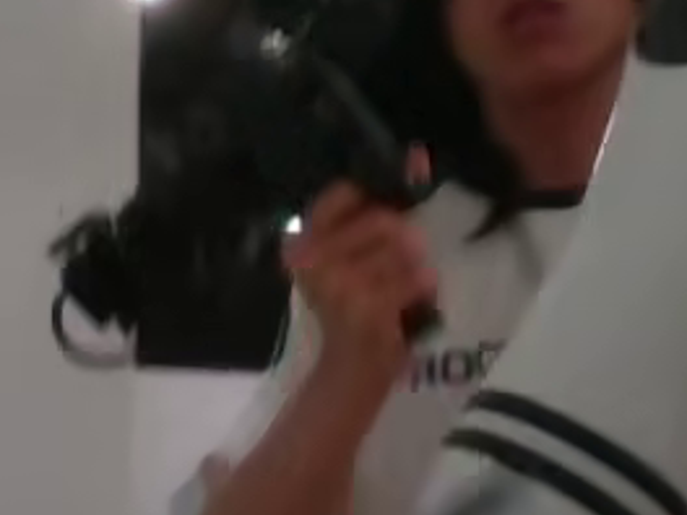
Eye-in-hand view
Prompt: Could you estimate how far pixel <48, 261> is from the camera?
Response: 1.81 m

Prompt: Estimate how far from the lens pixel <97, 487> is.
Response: 1.76 m

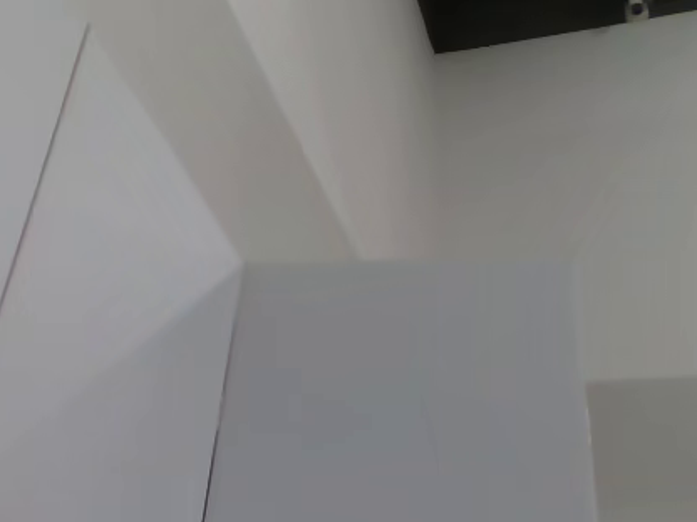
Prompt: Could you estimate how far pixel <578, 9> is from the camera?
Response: 2.60 m

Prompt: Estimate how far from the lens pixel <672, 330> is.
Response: 2.09 m

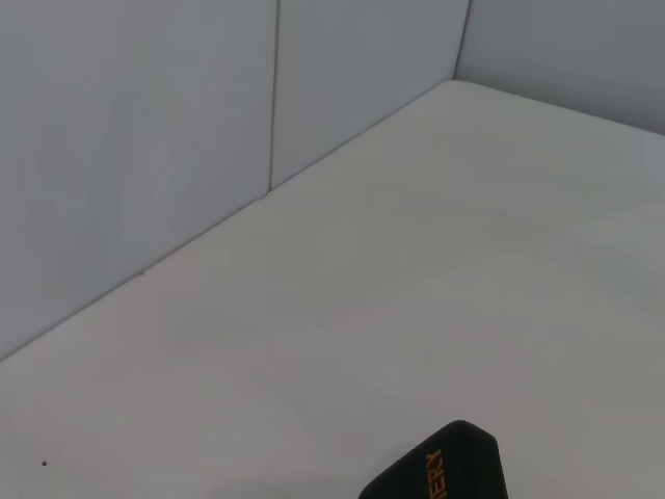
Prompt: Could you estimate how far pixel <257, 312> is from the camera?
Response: 0.39 m

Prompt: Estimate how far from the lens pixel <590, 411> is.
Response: 0.35 m

